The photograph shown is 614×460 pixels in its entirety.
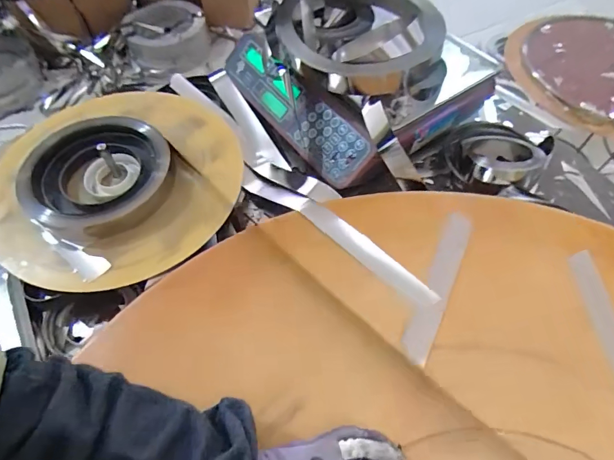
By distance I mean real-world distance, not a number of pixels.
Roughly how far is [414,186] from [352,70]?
18.0 centimetres

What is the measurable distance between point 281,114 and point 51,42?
1.49m

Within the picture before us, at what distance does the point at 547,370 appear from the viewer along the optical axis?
1.394ft

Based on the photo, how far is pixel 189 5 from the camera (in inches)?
66.17

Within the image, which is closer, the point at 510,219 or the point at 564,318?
the point at 564,318

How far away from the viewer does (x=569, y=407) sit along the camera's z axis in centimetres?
40.5

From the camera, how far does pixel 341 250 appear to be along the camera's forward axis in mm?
485

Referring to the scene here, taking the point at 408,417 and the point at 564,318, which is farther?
the point at 564,318

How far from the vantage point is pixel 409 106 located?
1.835ft

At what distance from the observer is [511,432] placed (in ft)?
1.28

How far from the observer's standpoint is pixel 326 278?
1.506 ft

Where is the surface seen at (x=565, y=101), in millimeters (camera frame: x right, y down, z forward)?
(756, -378, 1174)

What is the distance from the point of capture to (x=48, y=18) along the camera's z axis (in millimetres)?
1598

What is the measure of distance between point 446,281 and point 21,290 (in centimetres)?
49.3

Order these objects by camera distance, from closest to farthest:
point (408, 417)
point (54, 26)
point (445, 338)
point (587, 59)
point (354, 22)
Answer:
point (408, 417) < point (445, 338) < point (354, 22) < point (587, 59) < point (54, 26)

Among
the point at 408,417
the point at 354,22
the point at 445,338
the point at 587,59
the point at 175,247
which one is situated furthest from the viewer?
the point at 587,59

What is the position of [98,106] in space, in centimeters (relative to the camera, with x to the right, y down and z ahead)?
(-33.3, -19.8, 64.4)

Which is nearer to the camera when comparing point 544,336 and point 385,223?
point 544,336

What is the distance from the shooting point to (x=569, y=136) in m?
1.23

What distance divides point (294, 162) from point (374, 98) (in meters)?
0.16

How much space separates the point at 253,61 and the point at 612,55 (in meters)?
1.23

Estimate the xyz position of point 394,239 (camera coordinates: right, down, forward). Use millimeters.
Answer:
(110, 11, 507)

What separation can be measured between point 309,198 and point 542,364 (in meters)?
0.33
